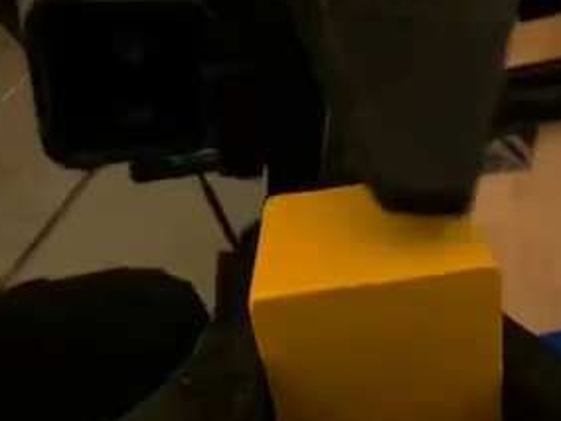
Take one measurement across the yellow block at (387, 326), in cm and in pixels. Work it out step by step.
Actual span ≈ 3.0 cm
Edges: (258, 338), (500, 316)
Apparent span = sqrt((500 - 258)^2 + (338 - 316)^2) = 243 px
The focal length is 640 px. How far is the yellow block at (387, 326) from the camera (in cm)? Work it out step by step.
Depth = focal length * actual span / apparent span = 640 * 3.0 / 243 = 7.9 cm
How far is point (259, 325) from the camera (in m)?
0.08
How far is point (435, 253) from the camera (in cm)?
8.0
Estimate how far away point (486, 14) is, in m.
0.10
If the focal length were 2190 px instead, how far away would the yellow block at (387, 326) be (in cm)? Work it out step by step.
Depth = focal length * actual span / apparent span = 2190 * 3.0 / 243 = 27.0 cm
